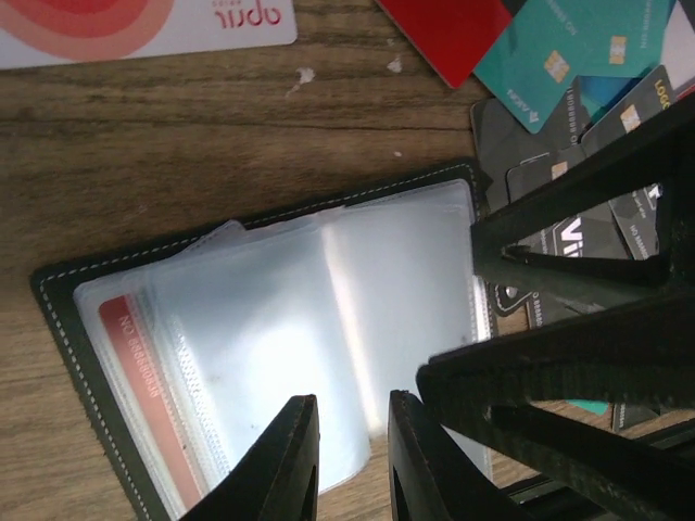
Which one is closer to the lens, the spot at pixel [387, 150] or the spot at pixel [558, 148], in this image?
Should be the spot at pixel [387, 150].
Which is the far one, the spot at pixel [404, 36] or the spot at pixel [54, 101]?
The spot at pixel [404, 36], I'd say.
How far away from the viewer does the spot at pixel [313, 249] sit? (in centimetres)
13.7cm or so.
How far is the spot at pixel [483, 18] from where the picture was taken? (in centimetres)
Roughly 15.6cm.
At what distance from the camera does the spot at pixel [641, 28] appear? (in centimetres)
It's 18.3cm away.
